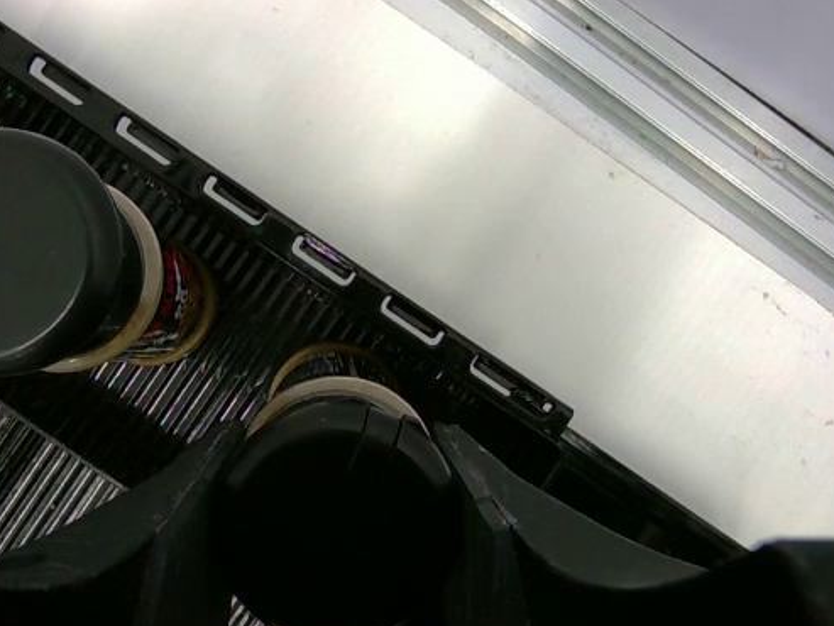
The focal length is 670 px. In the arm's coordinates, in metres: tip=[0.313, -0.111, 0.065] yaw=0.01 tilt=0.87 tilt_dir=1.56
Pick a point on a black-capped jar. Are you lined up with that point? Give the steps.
Black-capped jar: pixel (342, 527)
Spot straight below the gripper: (337, 439)
Offset right in the image ≈ 0.001 m
Offset up in the image ≈ -0.009 m
Image right, in the arm's axes = (cos(yaw), sin(yaw)) = (cos(0.01), sin(0.01)) = (1.000, 0.010)
Image up, in the arm's axes = (-sin(yaw), cos(yaw)) = (-0.010, 1.000)
Move = offset right × image right + offset up × image up = 0.001 × (1.000, 0.010) + (-0.009) × (-0.010, 1.000) = (0.001, -0.009) m
New position = tip + move = (0.313, -0.111) + (0.001, -0.009) = (0.314, -0.120) m
Distance to move = √(0.001² + (-0.009)²) = 0.009 m
Lined up (within 0.02 m)? 0.009 < 0.02, so yes
